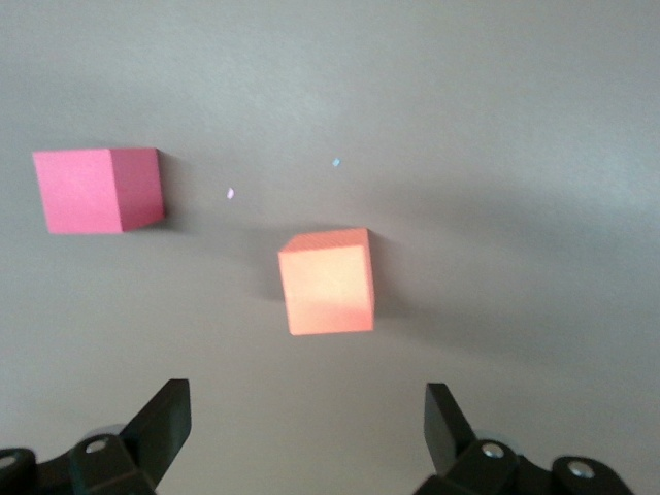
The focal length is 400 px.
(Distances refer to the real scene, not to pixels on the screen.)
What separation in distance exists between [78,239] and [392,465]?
35.7 cm

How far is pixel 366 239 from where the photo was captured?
0.309 metres

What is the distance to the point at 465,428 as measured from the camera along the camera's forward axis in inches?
4.64

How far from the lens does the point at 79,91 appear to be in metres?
0.322

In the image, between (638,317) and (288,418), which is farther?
(288,418)

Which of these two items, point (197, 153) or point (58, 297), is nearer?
point (197, 153)

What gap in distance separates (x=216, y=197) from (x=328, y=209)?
0.310 ft

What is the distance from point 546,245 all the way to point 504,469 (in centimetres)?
25.4

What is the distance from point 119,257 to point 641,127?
16.90 inches

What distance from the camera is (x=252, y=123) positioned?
1.028 ft

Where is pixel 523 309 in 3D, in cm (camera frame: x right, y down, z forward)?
(15.6, 4.7, 32.6)

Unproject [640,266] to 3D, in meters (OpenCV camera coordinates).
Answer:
(0.238, 0.011, 0.307)

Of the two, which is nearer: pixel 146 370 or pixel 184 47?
pixel 184 47

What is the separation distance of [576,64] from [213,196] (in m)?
0.289

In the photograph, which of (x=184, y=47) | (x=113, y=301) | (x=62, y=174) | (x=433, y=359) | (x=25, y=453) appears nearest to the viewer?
(x=25, y=453)

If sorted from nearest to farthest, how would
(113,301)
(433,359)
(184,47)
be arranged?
(184,47), (433,359), (113,301)

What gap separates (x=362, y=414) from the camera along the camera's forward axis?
14.48 inches

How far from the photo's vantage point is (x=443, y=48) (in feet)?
0.936

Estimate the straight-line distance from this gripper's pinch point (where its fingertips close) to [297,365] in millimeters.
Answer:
204

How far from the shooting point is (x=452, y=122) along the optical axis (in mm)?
297

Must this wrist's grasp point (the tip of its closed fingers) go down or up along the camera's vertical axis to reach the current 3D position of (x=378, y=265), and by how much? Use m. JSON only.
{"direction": "up", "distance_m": 0.051}

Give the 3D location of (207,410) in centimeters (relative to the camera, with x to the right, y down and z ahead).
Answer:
(-12.2, 15.5, 38.7)

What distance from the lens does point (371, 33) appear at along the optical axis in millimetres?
288

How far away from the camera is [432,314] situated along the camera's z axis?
33.6 centimetres

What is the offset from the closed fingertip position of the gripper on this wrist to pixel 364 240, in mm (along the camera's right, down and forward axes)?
(34, -71, 133)

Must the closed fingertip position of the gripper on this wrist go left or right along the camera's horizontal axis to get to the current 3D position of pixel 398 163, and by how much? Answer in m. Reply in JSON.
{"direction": "right", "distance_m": 0.061}

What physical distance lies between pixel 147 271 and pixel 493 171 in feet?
0.993
